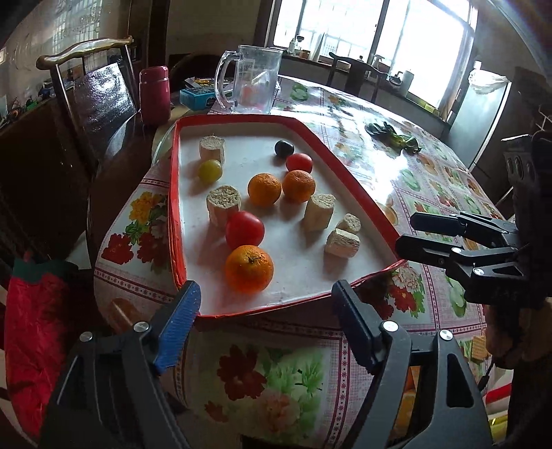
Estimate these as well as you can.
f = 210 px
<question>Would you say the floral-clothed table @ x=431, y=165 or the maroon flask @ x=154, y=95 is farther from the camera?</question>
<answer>floral-clothed table</answer>
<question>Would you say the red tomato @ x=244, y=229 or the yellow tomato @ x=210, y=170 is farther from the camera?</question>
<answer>yellow tomato</answer>
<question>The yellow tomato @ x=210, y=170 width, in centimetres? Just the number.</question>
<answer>2.9</answer>
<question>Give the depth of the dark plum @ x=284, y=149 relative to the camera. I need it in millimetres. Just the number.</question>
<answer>280</answer>
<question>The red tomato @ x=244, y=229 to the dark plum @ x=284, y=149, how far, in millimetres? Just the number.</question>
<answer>164</answer>
